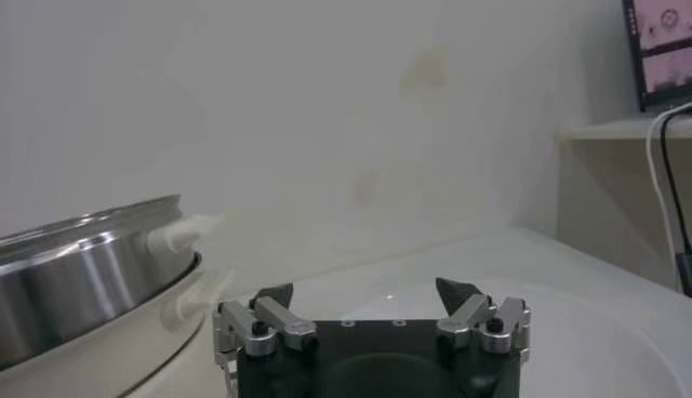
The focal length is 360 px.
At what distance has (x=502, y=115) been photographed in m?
0.68

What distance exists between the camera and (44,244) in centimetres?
24.1

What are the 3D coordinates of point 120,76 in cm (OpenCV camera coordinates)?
(-39.6, -22.4, 61.1)

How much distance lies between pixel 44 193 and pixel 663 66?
110.6cm

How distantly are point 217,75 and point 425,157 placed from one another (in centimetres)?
40.2

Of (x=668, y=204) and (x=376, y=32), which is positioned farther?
(x=376, y=32)

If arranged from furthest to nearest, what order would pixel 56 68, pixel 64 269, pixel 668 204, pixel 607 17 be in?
pixel 607 17 > pixel 56 68 > pixel 668 204 > pixel 64 269

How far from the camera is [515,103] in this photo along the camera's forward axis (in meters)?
0.68

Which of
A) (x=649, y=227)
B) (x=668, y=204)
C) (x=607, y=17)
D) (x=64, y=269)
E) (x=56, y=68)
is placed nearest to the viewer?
(x=64, y=269)

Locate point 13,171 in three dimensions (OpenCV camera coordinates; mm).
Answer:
(-601, -61, 632)

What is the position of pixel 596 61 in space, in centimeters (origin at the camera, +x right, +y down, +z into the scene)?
(47.6, -27.8, 67.7)

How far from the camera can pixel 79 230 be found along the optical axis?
0.26 metres

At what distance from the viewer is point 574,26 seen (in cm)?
66.2

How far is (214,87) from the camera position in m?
0.62

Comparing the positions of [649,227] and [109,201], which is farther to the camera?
[649,227]

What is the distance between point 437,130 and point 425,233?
0.647 ft

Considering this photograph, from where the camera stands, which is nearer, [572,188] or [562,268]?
[562,268]

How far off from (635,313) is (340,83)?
532mm

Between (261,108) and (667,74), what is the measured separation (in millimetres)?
700

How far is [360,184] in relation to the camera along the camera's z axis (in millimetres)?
672

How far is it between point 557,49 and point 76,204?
3.090 ft

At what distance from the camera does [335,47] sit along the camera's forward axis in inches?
24.79

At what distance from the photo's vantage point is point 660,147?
48.5 cm
